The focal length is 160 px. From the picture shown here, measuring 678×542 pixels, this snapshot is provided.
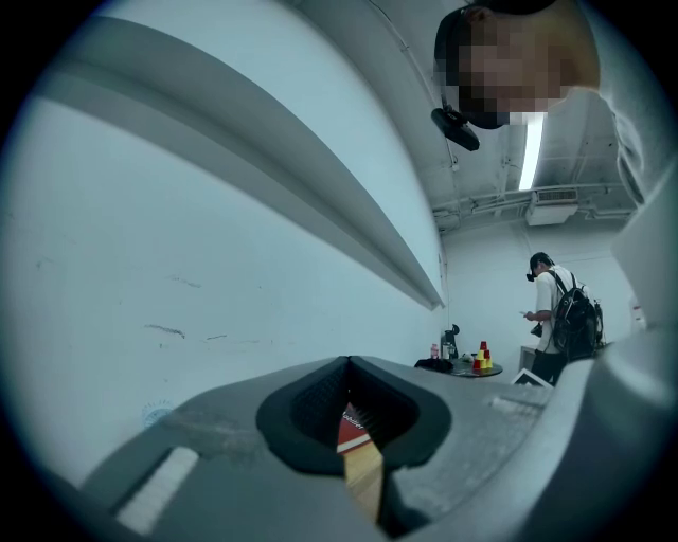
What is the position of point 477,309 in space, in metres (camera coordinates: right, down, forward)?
(2.309, 0.608, 2.243)

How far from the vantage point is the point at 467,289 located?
2.426m

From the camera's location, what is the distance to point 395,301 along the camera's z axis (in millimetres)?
1006

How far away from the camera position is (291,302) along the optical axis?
0.417 metres

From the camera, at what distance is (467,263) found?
2532 mm

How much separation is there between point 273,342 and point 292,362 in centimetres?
8.6

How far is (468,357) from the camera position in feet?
4.027

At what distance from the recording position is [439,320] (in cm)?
232.8

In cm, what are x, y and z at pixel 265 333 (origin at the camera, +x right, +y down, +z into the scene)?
(-18.5, 14.3, 34.7)

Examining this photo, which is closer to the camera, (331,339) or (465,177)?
(331,339)

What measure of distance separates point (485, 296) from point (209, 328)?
11.016 feet

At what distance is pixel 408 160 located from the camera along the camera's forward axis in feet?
4.483

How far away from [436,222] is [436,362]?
2541 millimetres

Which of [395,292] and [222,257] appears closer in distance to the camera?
[222,257]

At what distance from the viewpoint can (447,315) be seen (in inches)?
99.32

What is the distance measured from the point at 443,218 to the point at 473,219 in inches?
31.28

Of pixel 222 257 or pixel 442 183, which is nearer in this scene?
pixel 222 257
